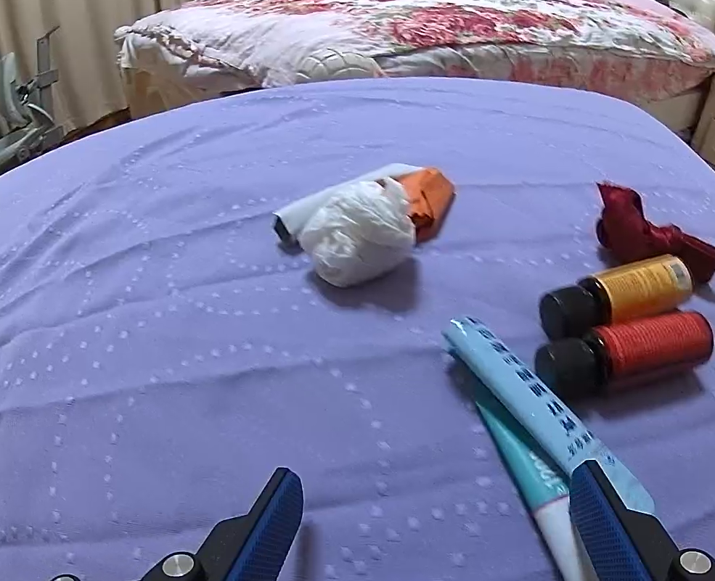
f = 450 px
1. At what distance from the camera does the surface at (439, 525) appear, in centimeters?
Approx. 11.4 cm
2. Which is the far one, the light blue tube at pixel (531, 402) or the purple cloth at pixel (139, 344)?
The purple cloth
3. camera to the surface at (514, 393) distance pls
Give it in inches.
Approx. 5.0 in
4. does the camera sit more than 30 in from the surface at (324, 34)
No
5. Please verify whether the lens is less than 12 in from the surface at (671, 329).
Yes
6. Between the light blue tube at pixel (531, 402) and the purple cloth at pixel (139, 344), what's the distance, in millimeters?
Approx. 155 mm
